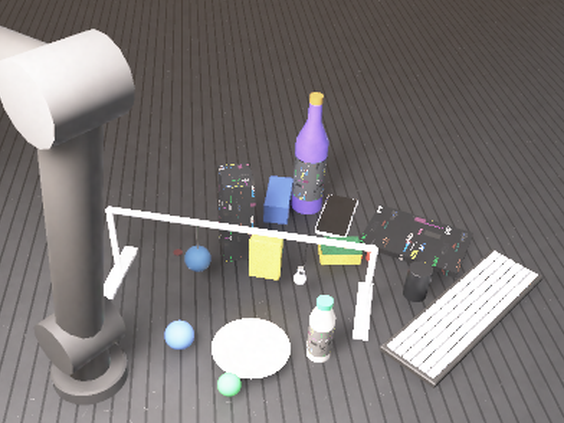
Find the distance between the bottle @ (x=321, y=330) and the camera.

117 centimeters.

Which lies at a shorter distance from the camera: the sponge @ (x=340, y=253) or the surface at (x=541, y=48)?

The sponge @ (x=340, y=253).

Which of the two, the cylinder @ (x=417, y=281) or the surface at (x=268, y=202), is further from the camera?

The surface at (x=268, y=202).

What distance separates the keyboard @ (x=461, y=317) from the camera?

132 centimeters.

Camera distance of the surface at (x=55, y=383)?

112 centimeters.

